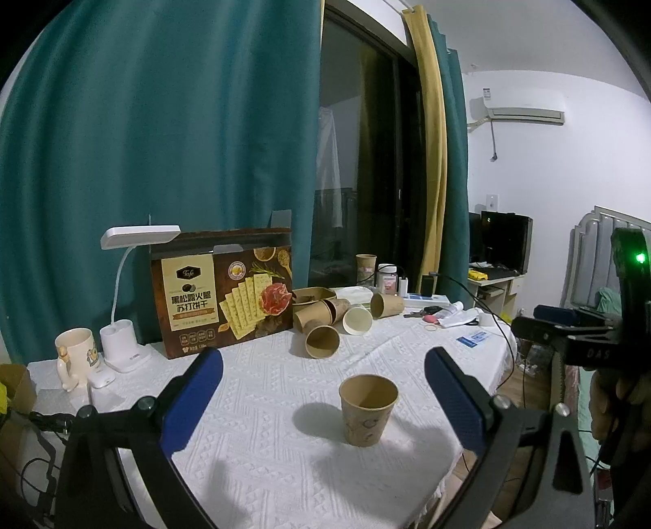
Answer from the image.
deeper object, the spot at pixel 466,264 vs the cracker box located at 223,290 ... spot at pixel 466,264
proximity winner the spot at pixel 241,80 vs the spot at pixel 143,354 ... spot at pixel 143,354
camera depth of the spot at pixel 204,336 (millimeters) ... 494
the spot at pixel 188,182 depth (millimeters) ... 498
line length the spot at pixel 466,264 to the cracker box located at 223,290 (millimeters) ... 1183
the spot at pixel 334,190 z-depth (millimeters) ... 1586
